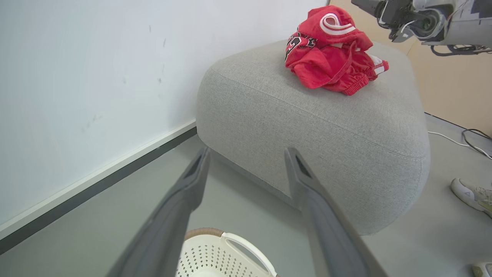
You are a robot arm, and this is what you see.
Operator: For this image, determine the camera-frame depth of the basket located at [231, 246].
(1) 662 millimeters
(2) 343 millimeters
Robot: 2
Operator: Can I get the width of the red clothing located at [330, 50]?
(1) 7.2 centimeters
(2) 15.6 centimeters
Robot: 2
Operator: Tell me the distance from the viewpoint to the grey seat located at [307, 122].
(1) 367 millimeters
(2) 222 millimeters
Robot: 1
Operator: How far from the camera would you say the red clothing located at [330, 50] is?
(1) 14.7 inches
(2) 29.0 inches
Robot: 1
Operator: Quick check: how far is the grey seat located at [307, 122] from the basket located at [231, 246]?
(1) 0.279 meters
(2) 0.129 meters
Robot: 1
